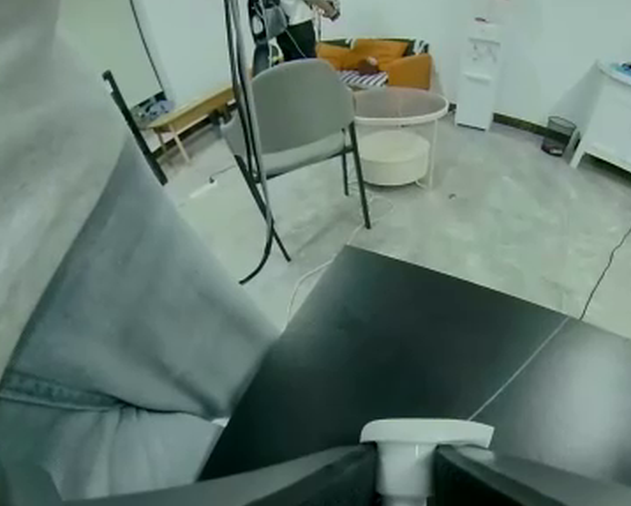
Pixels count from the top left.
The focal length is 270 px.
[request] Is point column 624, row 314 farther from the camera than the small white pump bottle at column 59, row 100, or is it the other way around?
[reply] no small white pump bottle in view
